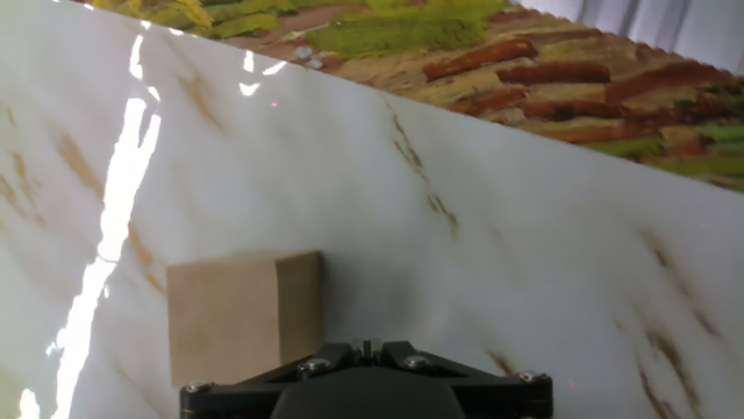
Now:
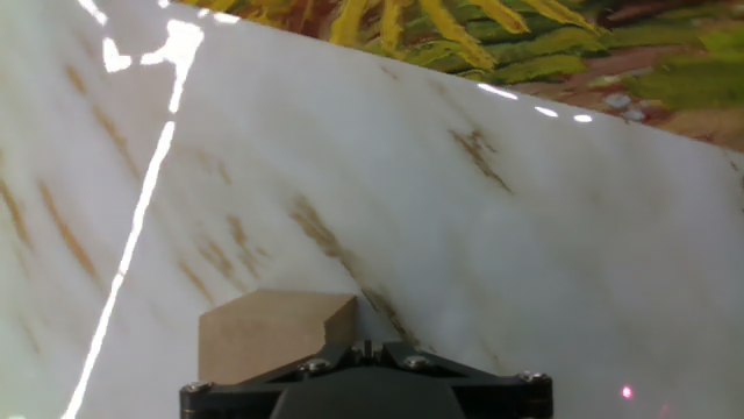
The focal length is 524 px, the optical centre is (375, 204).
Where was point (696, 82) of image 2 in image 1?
[361, 35]
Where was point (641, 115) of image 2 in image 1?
[319, 64]
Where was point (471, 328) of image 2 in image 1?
[190, 245]
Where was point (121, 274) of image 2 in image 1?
out of view
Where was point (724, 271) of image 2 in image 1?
[379, 195]
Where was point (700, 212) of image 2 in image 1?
[362, 145]
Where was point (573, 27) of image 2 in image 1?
out of view
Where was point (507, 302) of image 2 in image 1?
[217, 222]
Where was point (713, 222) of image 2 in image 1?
[371, 154]
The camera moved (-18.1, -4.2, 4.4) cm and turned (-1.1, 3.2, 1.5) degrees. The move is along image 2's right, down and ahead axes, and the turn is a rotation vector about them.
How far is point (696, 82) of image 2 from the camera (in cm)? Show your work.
In image 1: (361, 35)
Lens distortion: small
Without the rotation = (361, 35) rotated by (1.1, -3.2, -1.5) degrees = (327, 24)
Parallax in x = 327 - 696 = -369 px
Pixels from centre = 327 - 375 = -48 px
Depth = (focal length * move right - pixels from centre * move ahead) / parallax = (524 * (-18.1) - (-48) * 4.4) / (-369) = (-9484.4 - (-211.2)) / (-369) = -9273.2 / (-369) = 25.1 cm
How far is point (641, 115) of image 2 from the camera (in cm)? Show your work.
In image 1: (319, 64)
Lens distortion: small
Without the rotation = (319, 64) rotated by (1.1, -3.2, -1.5) degrees = (285, 54)
Parallax in x = 285 - 641 = -356 px
Pixels from centre = 285 - 375 = -90 px
Depth = (focal length * move right - pixels from centre * move ahead) / parallax = (524 * (-18.1) - (-90) * 4.4) / (-356) = (-9484.4 - (-396)) / (-356) = -9088.4 / (-356) = 25.5 cm
